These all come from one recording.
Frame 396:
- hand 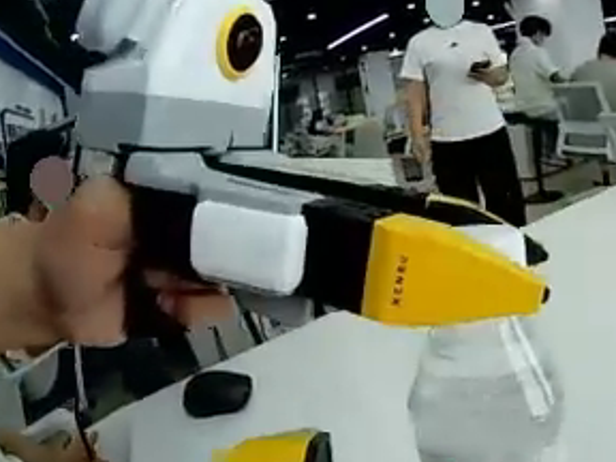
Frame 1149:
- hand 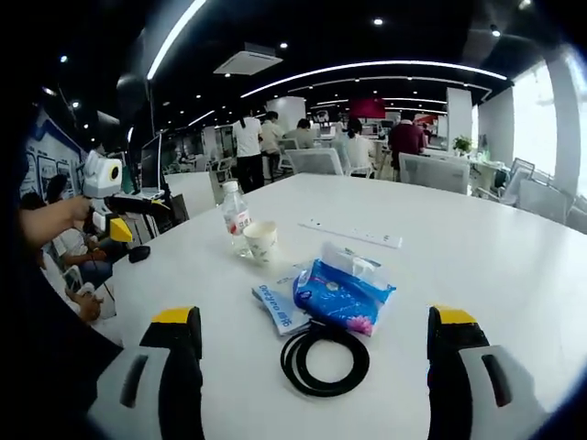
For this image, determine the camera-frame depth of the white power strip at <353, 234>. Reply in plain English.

Roughly 51.3 cm from the viewpoint.

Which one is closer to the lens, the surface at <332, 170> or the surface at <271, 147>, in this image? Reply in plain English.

The closer one is the surface at <332, 170>.

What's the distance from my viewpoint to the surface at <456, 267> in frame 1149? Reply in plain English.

About 33.8 cm.

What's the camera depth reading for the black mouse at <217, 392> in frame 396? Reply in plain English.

Its depth is about 52.2 cm.

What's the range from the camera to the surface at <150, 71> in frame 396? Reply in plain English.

13.3 cm from the camera.

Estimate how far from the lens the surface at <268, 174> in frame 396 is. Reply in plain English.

The depth is 15.3 cm.

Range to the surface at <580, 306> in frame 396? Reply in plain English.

The camera is 46.8 cm from the surface at <580, 306> in frame 396.

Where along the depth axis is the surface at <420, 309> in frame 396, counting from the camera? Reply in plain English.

About 10.8 cm from the camera.

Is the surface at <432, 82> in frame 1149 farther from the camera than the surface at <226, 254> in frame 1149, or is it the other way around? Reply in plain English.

That would be the surface at <432, 82> in frame 1149.

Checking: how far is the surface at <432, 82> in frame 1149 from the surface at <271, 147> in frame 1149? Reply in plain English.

Estimated: 462.3 cm.

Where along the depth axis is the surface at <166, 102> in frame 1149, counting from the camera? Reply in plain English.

The depth is 333.1 cm.

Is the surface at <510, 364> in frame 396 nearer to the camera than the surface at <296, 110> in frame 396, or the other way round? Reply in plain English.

Should be the surface at <510, 364> in frame 396.

